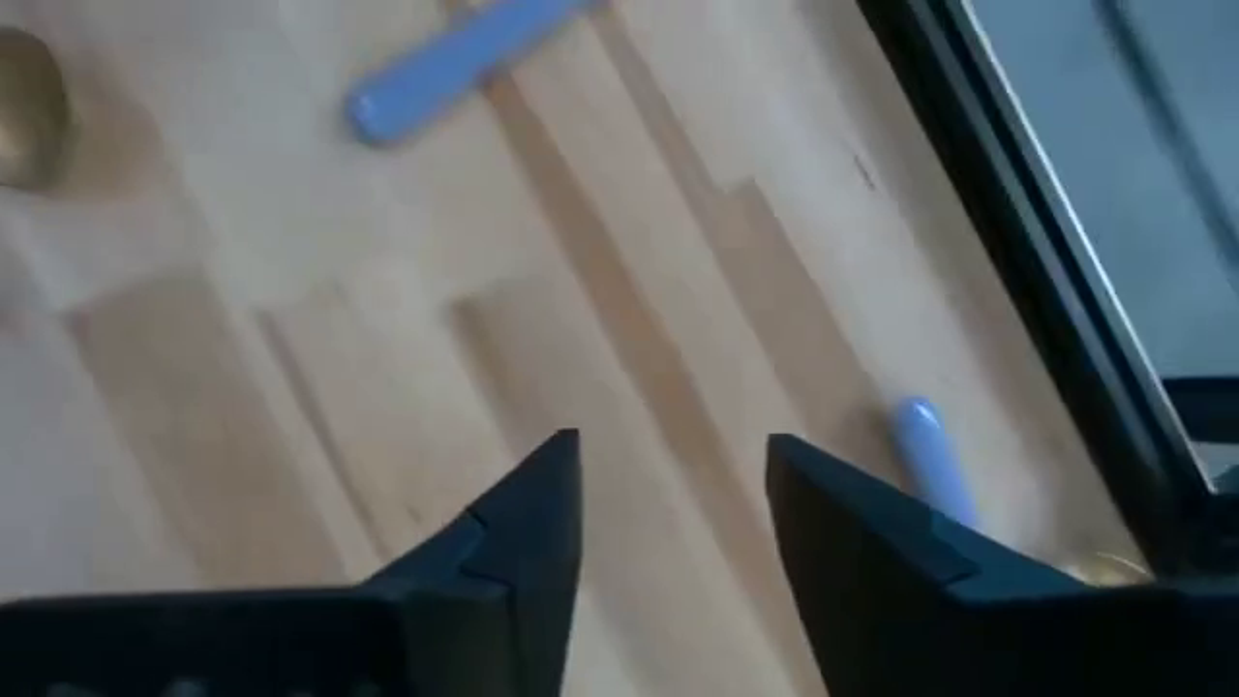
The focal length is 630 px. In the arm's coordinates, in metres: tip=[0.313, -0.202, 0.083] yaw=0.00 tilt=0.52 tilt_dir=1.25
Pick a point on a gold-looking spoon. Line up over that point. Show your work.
Gold-looking spoon: at (35, 119)
Where the gripper would land: (613, 443)
Offset right in the image ≈ -0.158 m
Offset up in the image ≈ 0.084 m
Image right, in the arm's axes = (cos(yaw), sin(yaw)) = (cos(0.00), sin(0.00)) = (1.000, 0.000)
Image up, in the arm's axes = (-sin(yaw), cos(yaw)) = (0.000, 1.000)
Move = offset right × image right + offset up × image up = -0.158 × (1.000, 0.000) + 0.084 × (0.000, 1.000) = (-0.158, 0.084) m
New position = tip + move = (0.313, -0.202) + (-0.158, 0.084) = (0.155, -0.118) m
Length of the move = √((-0.158)² + 0.084²) = 0.179 m
Lined up to begin with (within 0.02 m)? 0.179 ≥ 0.02, so no
